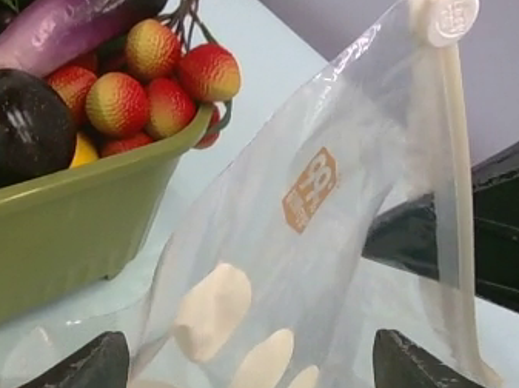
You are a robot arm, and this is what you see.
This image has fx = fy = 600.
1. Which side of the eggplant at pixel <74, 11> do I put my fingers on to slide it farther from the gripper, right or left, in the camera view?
Right.
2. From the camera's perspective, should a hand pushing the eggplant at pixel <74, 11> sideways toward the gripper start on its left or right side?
Left.
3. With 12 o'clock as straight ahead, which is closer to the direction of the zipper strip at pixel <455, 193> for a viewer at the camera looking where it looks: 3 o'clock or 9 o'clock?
3 o'clock.
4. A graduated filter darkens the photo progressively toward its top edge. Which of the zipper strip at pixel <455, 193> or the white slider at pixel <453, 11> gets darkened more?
The white slider.
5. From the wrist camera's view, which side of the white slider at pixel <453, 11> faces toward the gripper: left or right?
Left.
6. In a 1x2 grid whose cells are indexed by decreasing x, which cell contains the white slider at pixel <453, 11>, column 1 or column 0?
Column 0.
